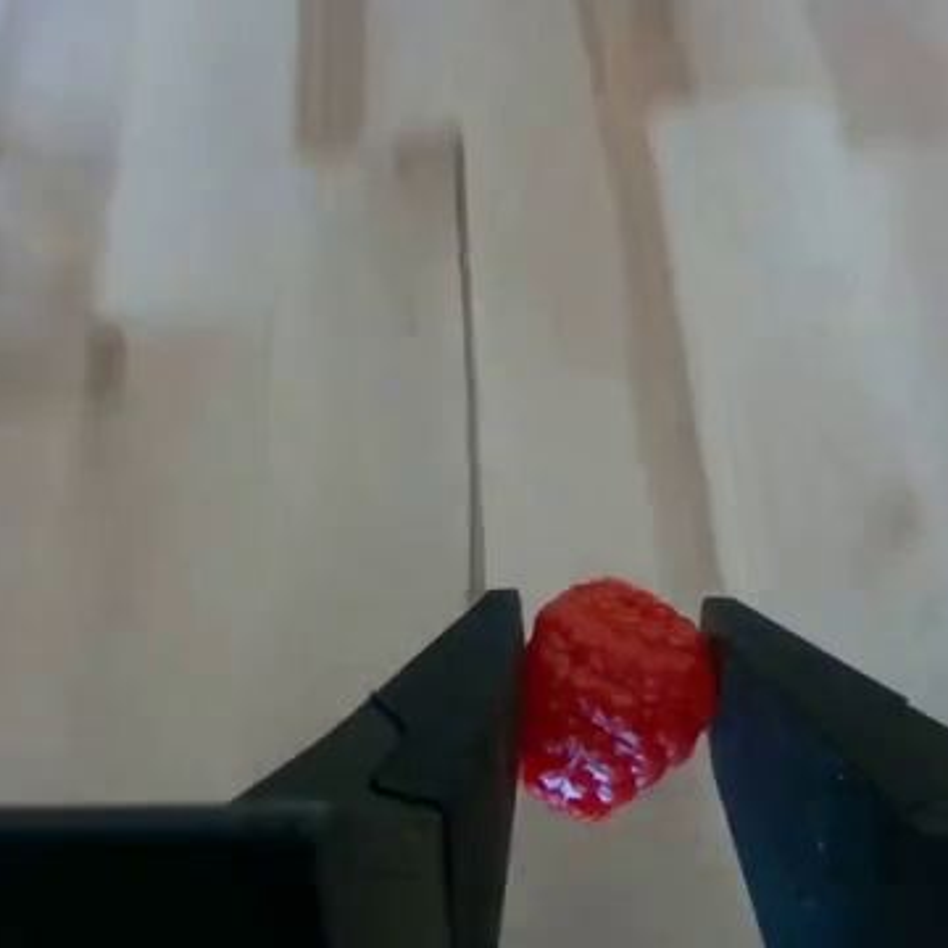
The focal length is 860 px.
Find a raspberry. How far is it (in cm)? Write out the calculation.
Location: (612, 696)
Endpoints: (613, 810), (623, 579)
Apparent size = √((623 - 613)² + (810 - 579)²) = 231 px
Actual size ≈ 2.6 cm
Depth = focal length × actual size / apparent size = 860 × 2.6 / 231 = 9.7 cm
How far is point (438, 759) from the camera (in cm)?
6.5
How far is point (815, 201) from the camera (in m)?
0.190
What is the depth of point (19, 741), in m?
0.156
